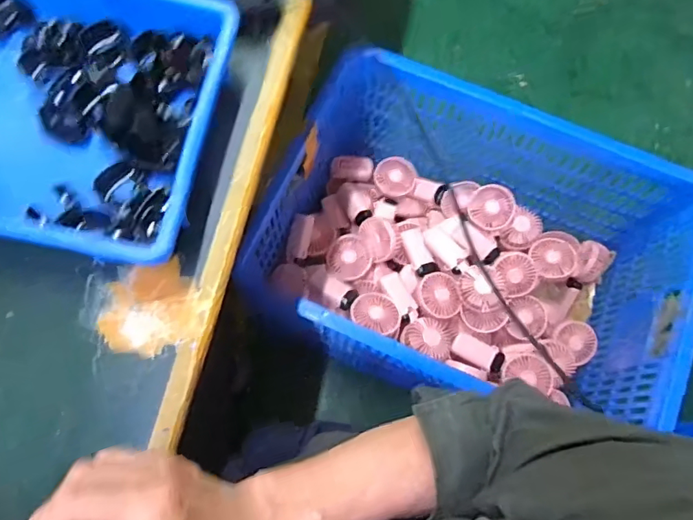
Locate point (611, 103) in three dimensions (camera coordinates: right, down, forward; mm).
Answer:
(714, -421, 1410)

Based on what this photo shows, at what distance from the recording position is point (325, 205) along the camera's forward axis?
1078 millimetres

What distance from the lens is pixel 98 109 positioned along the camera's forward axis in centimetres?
45.4

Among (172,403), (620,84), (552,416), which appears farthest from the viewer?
(620,84)

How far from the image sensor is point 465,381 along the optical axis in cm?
74.4

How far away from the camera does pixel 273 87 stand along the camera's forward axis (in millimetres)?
506

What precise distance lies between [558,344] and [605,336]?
4.64 inches

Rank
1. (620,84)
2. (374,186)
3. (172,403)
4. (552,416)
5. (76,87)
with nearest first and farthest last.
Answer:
(552,416), (172,403), (76,87), (374,186), (620,84)

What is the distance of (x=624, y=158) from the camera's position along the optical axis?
34.93 inches

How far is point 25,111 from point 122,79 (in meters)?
0.093

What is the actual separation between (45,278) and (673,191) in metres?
0.922

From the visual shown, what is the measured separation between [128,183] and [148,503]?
281 mm

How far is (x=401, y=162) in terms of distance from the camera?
110.4 centimetres

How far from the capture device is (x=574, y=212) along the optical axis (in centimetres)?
105.7

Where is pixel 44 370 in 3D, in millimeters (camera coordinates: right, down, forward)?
(-251, 92, 415)

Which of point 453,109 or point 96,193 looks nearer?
point 96,193

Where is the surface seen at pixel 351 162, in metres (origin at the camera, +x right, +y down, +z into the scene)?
(0.009, -0.205, 1.079)

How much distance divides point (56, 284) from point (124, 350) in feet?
0.271

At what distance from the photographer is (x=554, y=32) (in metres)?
1.454

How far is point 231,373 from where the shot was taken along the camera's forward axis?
939 mm

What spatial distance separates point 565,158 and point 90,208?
812 millimetres

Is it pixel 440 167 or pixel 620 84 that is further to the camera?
pixel 620 84

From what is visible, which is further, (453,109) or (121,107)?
(453,109)
